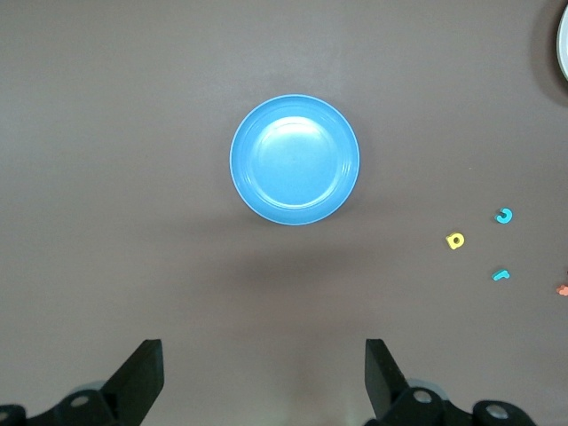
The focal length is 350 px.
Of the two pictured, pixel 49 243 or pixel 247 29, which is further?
pixel 49 243

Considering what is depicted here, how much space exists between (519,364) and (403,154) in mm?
450

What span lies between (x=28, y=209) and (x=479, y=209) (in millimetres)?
747

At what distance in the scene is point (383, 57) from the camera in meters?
0.513

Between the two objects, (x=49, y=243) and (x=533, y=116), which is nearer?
(x=533, y=116)

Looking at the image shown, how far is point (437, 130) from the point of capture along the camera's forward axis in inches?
21.14

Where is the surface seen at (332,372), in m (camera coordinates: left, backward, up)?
(-0.084, -0.632, -0.287)

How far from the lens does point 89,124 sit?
53.5 centimetres

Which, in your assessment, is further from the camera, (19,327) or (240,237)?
(19,327)

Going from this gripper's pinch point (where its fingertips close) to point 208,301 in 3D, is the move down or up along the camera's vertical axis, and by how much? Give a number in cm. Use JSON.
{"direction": "down", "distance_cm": 8.5}

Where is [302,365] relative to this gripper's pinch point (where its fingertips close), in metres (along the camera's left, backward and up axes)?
(-0.039, -0.465, -0.210)

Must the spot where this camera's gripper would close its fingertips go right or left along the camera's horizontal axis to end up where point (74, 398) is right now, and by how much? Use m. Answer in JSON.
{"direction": "left", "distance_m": 0.053}

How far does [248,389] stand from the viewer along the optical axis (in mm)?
641

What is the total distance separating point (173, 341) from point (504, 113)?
2.207 feet

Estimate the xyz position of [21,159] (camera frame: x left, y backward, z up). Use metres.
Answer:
(0.425, -0.547, 0.092)

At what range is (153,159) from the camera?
547mm

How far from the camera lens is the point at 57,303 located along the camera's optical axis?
0.603 m

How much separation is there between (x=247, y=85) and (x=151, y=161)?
193 millimetres

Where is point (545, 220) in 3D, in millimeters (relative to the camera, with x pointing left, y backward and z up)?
(-431, -568, -6)

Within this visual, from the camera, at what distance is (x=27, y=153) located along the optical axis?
545mm

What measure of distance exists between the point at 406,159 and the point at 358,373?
1.294ft

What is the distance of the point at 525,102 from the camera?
1.729 feet

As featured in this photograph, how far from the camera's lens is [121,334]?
2.021 ft

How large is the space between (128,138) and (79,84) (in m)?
0.106

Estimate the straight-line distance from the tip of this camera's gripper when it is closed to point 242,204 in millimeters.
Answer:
412
